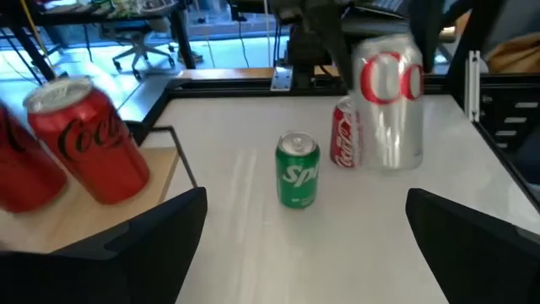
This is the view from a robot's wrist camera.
- The green can at pixel (x=297, y=150) is the destination. Which way should the silver-topped can at pixel (x=389, y=73) be pushed: left or right?
A. right
B. left
- B
- To reach the silver-topped can at pixel (x=389, y=73) in this image, which way should the red can at pixel (x=78, y=125) go vertically?
A. up
B. down
- A
- Which horizontal side of the red-sided can at pixel (x=342, y=150) does the robot's hand occupy in the photo?
A. left
B. right
- A
- The red-sided can at pixel (x=342, y=150) stays put; to reach it, must the silver-topped can at pixel (x=389, y=73) move farther from the camera or closer to it?
A. closer
B. farther
- B
